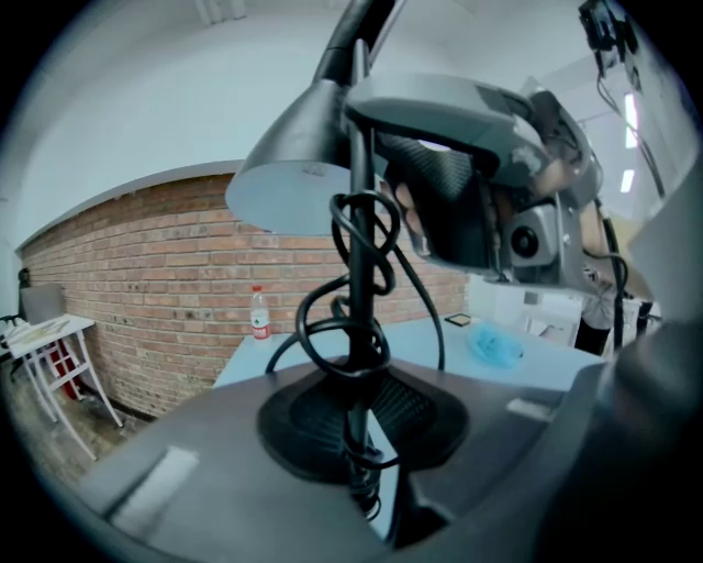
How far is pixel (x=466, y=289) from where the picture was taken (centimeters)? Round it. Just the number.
92
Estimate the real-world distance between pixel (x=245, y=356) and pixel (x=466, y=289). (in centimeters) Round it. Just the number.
118
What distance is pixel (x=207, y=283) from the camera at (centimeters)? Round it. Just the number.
56
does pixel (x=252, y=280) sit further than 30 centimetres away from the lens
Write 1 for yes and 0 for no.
1
